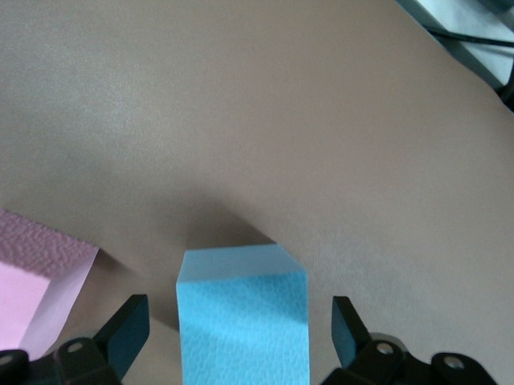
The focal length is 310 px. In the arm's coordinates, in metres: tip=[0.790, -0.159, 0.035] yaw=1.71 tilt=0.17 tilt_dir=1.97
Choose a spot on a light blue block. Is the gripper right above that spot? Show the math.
Light blue block: at (242, 296)
Where the gripper would land: (240, 313)
Offset right in the picture ≈ -0.001 m
Offset up in the picture ≈ 0.017 m
Picture right, in the arm's axes = (cos(yaw), sin(yaw)) = (cos(1.71), sin(1.71)) = (-0.139, 0.990)
Picture up, in the arm's axes = (-sin(yaw), cos(yaw)) = (-0.990, -0.139)
Move = offset right × picture right + offset up × picture up = -0.001 × (-0.139, 0.990) + 0.017 × (-0.990, -0.139) = (-0.017, -0.003) m
Target = tip + move = (0.790, -0.159) + (-0.017, -0.003) = (0.773, -0.162) m
Length of the move = √((-0.017)² + (-0.003)²) = 0.017 m
Lined up (within 0.02 m)? 0.017 < 0.02, so yes
